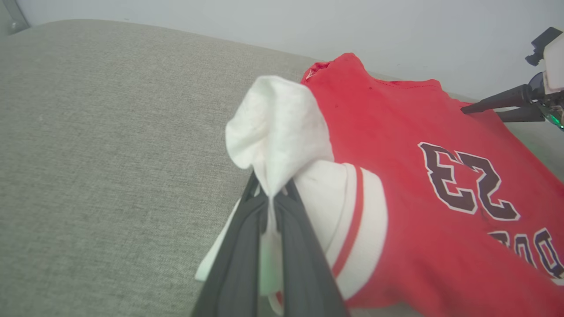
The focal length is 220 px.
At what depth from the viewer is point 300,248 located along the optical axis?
6.2 cm

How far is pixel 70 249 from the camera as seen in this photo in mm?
116

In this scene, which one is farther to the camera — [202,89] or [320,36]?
[320,36]

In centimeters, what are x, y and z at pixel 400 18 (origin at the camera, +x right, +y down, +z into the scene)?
(26.8, -29.7, 47.0)

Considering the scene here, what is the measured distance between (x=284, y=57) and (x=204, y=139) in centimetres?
21.6

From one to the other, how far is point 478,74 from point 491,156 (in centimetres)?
45.3

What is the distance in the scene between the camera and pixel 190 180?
0.156 metres

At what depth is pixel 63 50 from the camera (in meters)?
0.242

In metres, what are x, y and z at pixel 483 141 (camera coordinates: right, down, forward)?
(0.266, -0.013, 0.272)

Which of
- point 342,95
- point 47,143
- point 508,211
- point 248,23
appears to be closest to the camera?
point 47,143

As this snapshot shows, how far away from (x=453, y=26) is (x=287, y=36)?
37.8 centimetres

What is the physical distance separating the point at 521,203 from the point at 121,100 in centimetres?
39.9

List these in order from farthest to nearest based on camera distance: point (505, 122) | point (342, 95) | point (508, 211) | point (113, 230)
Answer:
point (505, 122) > point (342, 95) > point (508, 211) > point (113, 230)

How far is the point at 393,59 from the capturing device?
1.756ft

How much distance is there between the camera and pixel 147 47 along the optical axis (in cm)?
27.6

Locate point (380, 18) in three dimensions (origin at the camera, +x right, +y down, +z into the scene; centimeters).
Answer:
(22.4, -29.7, 47.1)

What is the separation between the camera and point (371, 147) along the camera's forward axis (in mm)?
219

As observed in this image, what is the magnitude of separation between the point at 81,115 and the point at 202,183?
0.126 meters

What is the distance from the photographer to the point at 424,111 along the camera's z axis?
0.293m

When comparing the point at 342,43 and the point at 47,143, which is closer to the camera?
the point at 47,143

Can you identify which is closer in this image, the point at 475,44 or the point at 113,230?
the point at 113,230

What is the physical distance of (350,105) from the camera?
0.263 m

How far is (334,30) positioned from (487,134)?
36.7 cm
